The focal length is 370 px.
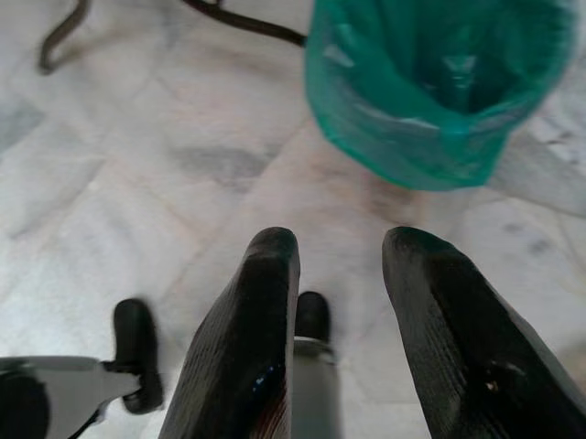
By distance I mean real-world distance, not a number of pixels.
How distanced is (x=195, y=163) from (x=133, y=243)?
0.190 meters

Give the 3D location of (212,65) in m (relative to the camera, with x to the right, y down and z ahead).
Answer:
(-0.167, -0.320, 0.763)

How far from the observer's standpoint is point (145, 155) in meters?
0.722

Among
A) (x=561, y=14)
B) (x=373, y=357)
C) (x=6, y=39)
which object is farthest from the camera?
(x=6, y=39)

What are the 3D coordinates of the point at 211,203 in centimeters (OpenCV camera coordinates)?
(-15.3, -2.8, 68.6)

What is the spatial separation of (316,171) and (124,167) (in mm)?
378

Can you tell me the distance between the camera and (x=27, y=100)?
0.807 meters

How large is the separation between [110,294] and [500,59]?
728 mm

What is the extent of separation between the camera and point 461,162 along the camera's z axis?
16.60 inches

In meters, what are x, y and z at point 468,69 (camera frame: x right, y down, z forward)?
(0.264, -0.226, 0.551)

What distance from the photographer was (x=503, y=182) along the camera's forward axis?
25.61 inches

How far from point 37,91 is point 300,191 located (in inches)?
25.17

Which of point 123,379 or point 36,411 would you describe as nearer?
point 36,411

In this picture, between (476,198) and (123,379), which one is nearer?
(123,379)

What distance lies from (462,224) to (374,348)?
0.870 ft

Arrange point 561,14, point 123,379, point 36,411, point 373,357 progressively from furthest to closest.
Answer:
1. point 373,357
2. point 123,379
3. point 561,14
4. point 36,411

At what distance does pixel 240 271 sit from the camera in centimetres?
7.3

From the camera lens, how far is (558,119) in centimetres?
64.7

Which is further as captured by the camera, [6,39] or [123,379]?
[6,39]

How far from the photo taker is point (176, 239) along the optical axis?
0.679 meters

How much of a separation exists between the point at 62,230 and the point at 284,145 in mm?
460

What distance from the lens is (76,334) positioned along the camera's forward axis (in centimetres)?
67.1

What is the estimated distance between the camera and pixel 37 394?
0.348 meters
